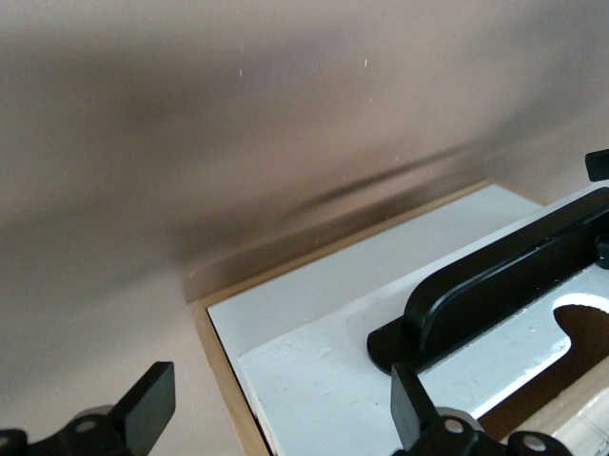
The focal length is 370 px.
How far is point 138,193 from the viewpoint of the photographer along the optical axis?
238 mm

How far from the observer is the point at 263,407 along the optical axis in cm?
21.2

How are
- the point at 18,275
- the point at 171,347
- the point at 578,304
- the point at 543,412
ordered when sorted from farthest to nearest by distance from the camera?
1. the point at 171,347
2. the point at 578,304
3. the point at 18,275
4. the point at 543,412

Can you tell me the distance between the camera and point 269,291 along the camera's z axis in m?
0.30

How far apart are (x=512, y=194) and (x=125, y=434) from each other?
0.40 m

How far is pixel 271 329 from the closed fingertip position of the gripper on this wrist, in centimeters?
10.9

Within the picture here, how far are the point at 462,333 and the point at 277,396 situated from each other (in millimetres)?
119

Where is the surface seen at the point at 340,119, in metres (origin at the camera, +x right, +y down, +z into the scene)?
(0.025, -0.088, 0.287)

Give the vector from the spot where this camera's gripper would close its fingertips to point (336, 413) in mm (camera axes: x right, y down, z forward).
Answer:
(27, 40, 41)

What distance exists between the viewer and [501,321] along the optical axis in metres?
0.24

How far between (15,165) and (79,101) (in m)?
0.05

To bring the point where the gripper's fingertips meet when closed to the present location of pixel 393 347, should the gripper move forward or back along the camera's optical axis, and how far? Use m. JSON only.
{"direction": "forward", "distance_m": 0.061}

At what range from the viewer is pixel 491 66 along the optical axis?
34.1 centimetres

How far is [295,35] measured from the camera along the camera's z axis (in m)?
0.24

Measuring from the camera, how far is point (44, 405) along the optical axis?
279mm

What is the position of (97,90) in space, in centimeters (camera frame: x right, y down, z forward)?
(-11.5, -7.8, 20.1)

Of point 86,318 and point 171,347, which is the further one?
point 171,347

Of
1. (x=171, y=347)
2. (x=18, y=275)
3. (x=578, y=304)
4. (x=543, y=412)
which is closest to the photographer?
(x=543, y=412)

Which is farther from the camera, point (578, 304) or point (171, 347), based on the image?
point (171, 347)

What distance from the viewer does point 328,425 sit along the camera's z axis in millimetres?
201

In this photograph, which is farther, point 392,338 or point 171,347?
point 171,347

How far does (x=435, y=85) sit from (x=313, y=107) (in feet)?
0.40

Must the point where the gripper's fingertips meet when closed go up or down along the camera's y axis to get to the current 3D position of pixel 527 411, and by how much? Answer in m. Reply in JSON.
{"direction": "down", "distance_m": 0.037}

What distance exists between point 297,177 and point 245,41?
0.10m

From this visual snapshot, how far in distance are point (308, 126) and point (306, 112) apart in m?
0.01

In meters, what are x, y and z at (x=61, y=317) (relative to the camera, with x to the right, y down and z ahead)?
(-0.170, 0.059, 0.253)

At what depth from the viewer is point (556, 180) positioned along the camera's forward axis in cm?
50.3
